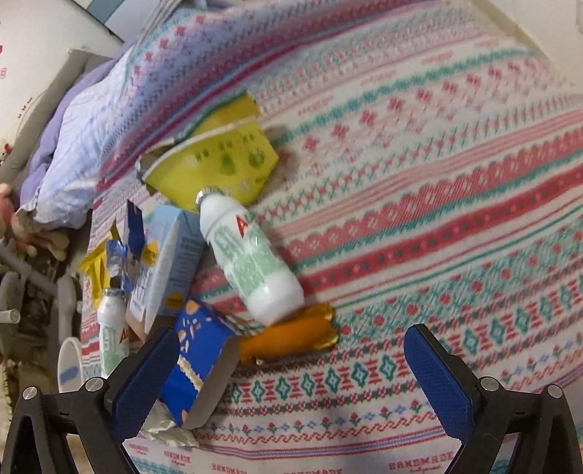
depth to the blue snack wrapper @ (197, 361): 0.175 meters.
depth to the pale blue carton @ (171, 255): 0.216 meters.
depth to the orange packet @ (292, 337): 0.168 meters.
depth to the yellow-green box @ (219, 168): 0.227 meters.
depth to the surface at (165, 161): 0.218 meters.
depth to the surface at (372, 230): 0.192 meters.
